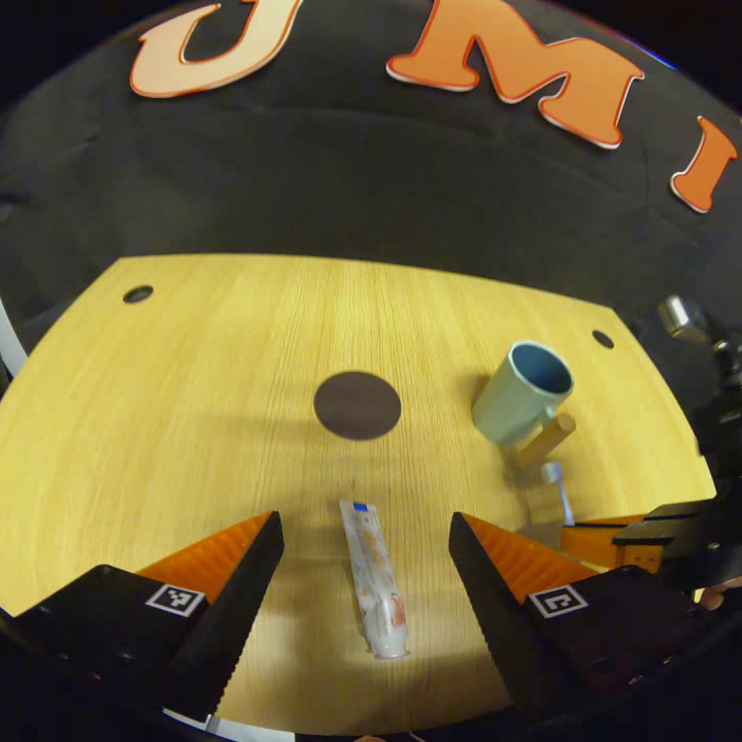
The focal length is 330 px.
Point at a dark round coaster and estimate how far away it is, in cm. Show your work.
Position in the image: (357, 405)
Edges: (313, 406), (401, 406)
Size in the image = 401 - 313 = 88 px
Real size: about 8.9 cm
Distance = focal length * real size / size in the image = 330 * 8.9 / 88 = 33.4 cm
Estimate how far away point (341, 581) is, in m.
0.210
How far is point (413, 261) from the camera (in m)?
0.534
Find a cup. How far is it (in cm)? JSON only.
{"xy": [523, 393], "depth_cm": 26.0}
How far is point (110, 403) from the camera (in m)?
0.284
